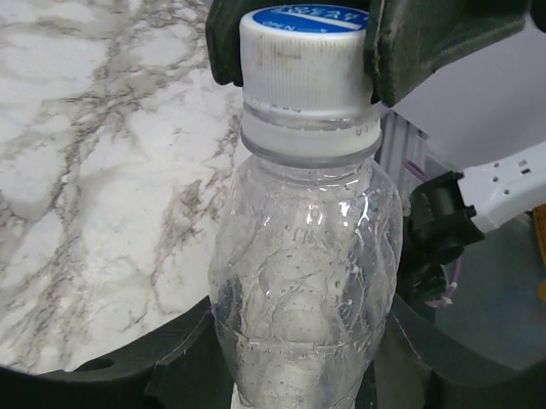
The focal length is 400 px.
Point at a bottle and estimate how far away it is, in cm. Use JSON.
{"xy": [304, 265], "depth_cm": 8.9}
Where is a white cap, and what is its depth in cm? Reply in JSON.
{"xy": [308, 88], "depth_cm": 7.3}
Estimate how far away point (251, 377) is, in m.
0.104
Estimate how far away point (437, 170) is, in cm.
73.3
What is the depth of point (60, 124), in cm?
39.2
